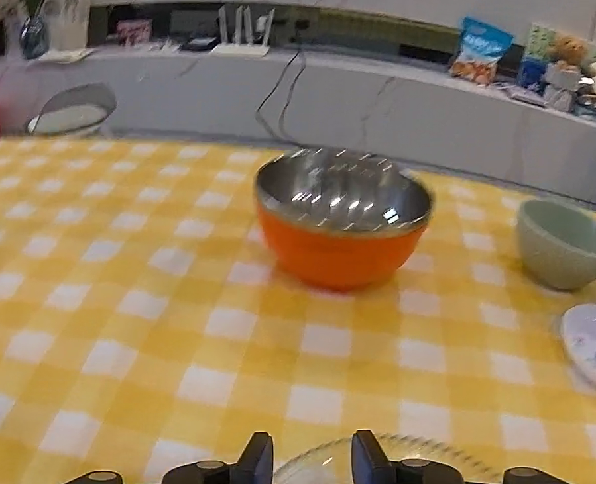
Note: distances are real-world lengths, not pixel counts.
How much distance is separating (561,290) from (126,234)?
1.230ft

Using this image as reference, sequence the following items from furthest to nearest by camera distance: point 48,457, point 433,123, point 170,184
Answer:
point 433,123 → point 170,184 → point 48,457

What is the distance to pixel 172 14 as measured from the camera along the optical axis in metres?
1.800

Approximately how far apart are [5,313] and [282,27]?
168.9 cm

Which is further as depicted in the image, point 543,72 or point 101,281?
point 543,72

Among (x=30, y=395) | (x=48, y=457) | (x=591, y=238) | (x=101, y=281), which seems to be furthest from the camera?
(x=591, y=238)

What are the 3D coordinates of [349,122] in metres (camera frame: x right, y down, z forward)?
(0.171, -0.414, 1.670)

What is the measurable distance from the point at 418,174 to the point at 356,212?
0.215 m

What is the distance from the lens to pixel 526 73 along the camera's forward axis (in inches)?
66.03

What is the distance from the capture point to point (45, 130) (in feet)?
4.365

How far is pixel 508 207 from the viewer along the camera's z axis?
1.693 feet

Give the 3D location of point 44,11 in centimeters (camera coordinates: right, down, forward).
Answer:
(-104.6, -100.8, 172.0)

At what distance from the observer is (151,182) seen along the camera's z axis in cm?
49.0

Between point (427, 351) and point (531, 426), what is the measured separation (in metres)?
0.084

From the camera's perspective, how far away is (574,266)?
1.153 feet

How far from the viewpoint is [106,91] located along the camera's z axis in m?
1.346

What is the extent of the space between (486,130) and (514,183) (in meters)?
0.226

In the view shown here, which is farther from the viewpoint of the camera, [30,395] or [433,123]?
[433,123]

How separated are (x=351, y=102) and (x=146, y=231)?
4.414 feet

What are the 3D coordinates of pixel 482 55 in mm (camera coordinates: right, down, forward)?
(661, -712, 1654)

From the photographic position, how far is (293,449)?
236mm

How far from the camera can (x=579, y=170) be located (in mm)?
1592

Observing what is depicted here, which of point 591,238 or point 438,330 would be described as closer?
point 438,330
